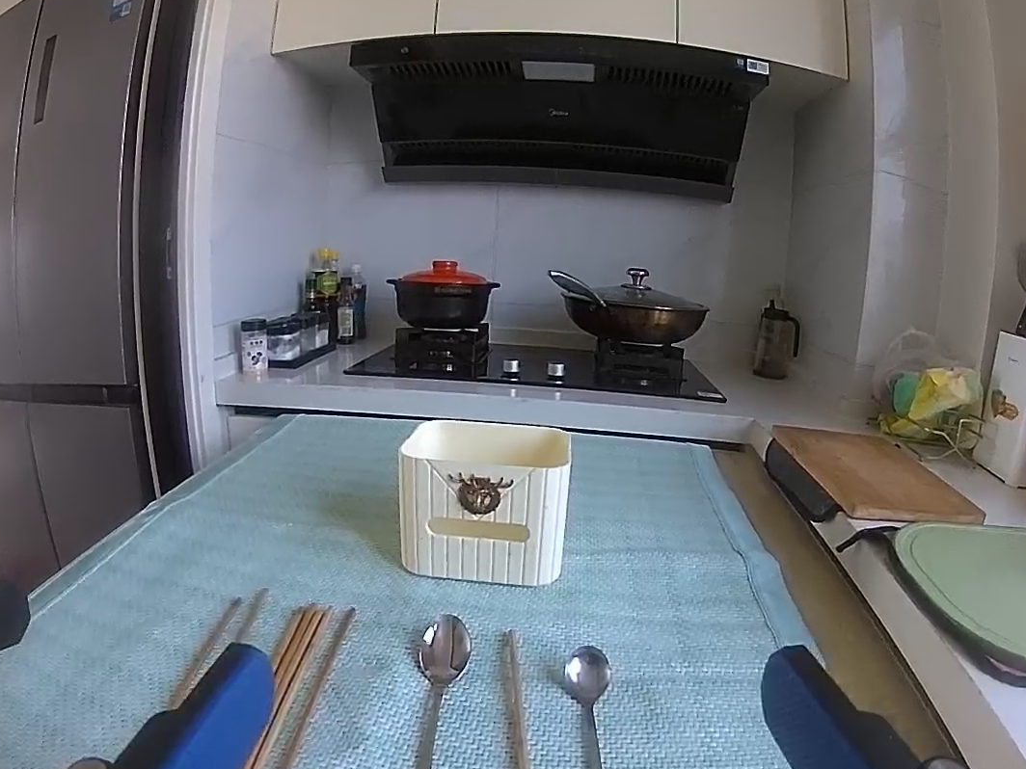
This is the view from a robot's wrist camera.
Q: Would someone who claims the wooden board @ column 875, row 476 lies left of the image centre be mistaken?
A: Yes.
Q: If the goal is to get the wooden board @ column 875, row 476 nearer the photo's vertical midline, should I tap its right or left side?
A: Right.
